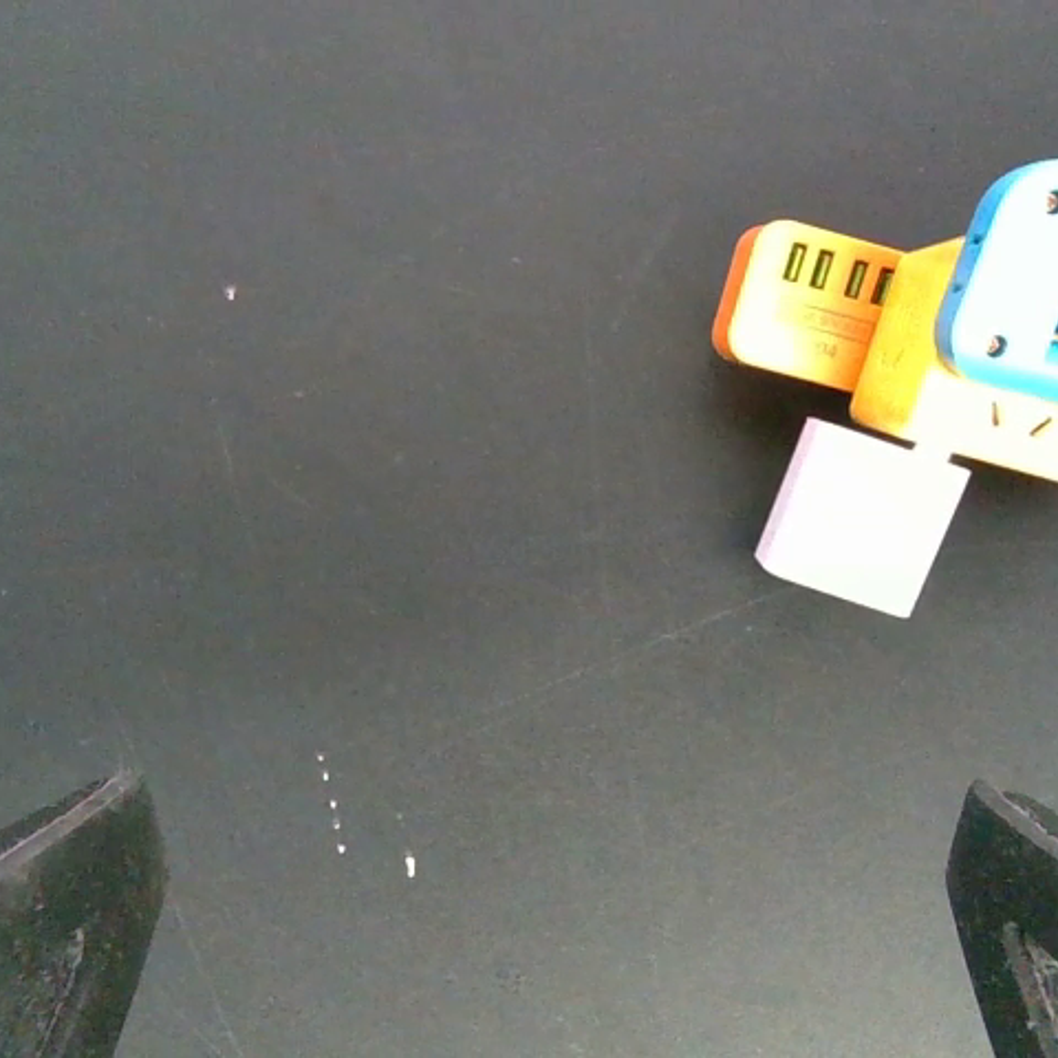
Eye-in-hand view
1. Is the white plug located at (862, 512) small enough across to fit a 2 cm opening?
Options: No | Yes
No
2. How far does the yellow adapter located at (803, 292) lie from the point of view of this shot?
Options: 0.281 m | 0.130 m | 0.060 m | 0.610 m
0.281 m
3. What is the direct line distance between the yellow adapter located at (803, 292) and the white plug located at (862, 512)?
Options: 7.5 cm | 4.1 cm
7.5 cm
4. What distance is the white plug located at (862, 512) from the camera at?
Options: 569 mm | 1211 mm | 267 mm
267 mm
